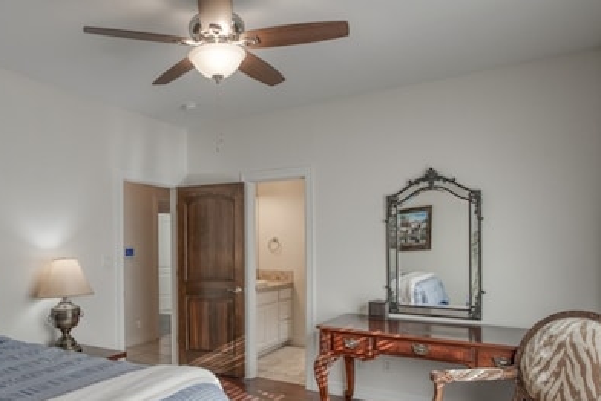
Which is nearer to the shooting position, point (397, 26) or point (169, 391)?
point (169, 391)

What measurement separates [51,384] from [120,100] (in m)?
2.77

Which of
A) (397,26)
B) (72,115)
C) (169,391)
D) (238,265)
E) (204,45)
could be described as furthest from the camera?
(238,265)

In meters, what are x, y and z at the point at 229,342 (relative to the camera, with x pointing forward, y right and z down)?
(4.52, -0.75, 1.48)

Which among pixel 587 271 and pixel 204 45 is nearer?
pixel 204 45

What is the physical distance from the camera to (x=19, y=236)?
3.11 meters

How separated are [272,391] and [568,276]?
254cm

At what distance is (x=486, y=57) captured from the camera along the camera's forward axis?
3614 mm

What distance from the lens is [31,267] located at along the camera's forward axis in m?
3.18

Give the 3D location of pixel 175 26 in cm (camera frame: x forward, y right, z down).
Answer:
(276, -77, -104)

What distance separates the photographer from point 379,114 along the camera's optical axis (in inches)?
165

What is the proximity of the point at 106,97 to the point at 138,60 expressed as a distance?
2.90ft

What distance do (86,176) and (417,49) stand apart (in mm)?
2763

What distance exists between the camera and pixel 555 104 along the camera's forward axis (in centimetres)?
366

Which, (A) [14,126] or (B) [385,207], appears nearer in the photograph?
(A) [14,126]

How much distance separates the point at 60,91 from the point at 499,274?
3.77 meters

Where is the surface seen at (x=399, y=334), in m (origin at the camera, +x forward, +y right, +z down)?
(3.32, 0.69, 0.98)

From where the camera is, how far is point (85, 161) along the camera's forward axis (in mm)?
3728

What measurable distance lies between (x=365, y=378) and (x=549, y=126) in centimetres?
243

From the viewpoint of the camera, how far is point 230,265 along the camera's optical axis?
4604mm

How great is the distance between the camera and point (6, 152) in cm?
309

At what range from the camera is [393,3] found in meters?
2.72

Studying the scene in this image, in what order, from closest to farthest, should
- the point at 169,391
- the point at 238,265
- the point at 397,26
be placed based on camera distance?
the point at 169,391
the point at 397,26
the point at 238,265
